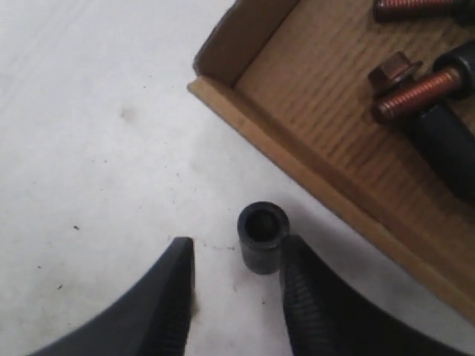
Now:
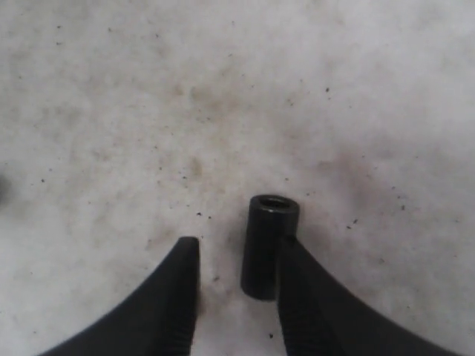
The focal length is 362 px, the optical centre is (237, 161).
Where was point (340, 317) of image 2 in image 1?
on the gripper
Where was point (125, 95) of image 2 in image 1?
out of view
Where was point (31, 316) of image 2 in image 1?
out of view
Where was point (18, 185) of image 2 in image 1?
out of view
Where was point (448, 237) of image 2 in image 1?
out of view
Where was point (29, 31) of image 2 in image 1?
out of view
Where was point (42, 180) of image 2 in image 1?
out of view
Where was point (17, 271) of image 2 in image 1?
out of view
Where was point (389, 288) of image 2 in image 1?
out of view
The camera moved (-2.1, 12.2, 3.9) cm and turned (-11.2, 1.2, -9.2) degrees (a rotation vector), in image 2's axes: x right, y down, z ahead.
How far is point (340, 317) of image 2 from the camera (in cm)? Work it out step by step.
Match in image 1: it moves with the camera, so can't triangulate
Depth ≈ 7.2 cm
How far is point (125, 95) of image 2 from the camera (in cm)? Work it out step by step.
Match in image 1: out of view, so can't triangulate
Depth ≈ 13.9 cm
